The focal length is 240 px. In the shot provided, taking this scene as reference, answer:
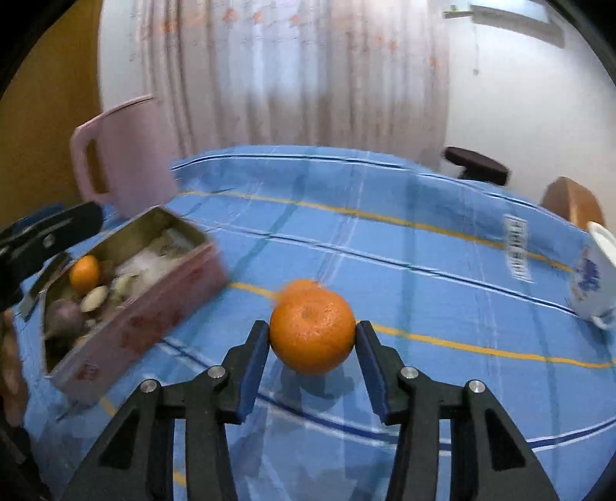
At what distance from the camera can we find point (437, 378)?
0.130 m

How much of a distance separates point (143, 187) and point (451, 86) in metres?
2.535

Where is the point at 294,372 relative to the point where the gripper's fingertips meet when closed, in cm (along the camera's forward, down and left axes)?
(1.4, 3.3, 1.2)

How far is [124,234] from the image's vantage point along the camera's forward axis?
0.219m

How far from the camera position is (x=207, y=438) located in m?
0.046

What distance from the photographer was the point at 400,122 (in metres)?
1.463

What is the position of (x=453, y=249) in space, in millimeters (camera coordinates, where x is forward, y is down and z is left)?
(234, -18, -163)

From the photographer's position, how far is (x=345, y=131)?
1.174m

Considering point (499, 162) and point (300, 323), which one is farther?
point (499, 162)

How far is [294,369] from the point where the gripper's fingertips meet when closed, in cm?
2.7

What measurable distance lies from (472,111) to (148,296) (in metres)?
2.567

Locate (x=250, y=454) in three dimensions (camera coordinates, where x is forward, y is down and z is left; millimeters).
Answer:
(100, 108, 34)

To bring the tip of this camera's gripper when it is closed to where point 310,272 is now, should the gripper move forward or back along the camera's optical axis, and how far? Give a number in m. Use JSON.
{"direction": "forward", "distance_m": 0.087}

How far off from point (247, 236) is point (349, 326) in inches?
7.50

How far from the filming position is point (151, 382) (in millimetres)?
63

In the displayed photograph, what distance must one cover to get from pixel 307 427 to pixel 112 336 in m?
0.146

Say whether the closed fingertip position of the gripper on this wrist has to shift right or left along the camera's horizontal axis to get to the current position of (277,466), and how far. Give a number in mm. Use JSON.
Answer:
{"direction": "left", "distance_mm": 20}

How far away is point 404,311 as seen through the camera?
0.177m

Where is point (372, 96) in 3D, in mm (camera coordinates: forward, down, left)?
(1182, -1067, -393)

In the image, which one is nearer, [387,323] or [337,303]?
[337,303]

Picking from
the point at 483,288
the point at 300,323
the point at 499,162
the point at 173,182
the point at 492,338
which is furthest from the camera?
the point at 499,162

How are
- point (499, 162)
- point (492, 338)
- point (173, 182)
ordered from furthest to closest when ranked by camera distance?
point (499, 162) > point (173, 182) > point (492, 338)

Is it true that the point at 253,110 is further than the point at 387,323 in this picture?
Yes

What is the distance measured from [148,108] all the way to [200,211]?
0.730 ft

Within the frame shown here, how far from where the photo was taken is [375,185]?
287 mm

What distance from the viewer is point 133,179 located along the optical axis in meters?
0.302
